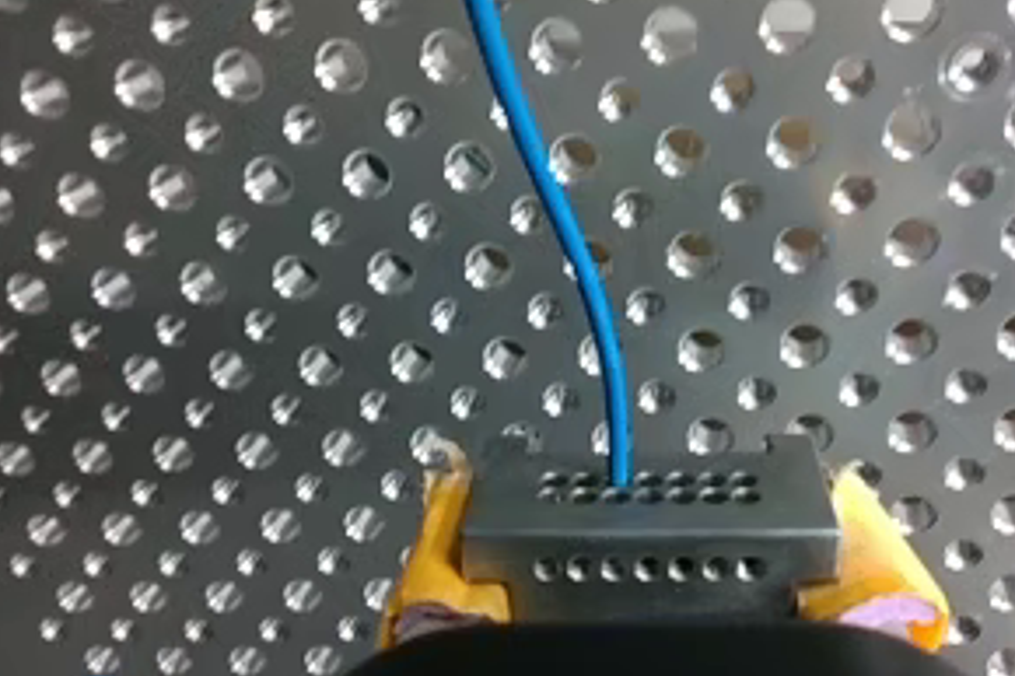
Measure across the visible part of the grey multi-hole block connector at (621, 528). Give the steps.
Physical span ≈ 4.0 cm
Edge pixels: (463, 531), (837, 526)
Span in the image = √((837 - 463)² + (531 - 526)²) = 374 px
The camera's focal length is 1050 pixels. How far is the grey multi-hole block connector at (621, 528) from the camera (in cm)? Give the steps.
Depth = focal length · physical span / span in the image = 1050 · 4.0 / 374 = 11.2 cm
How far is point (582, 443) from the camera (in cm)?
22.1
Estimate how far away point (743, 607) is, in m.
0.113
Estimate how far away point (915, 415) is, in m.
0.211
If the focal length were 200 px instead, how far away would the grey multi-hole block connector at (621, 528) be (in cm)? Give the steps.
Depth = focal length · physical span / span in the image = 200 · 4.0 / 374 = 2.1 cm
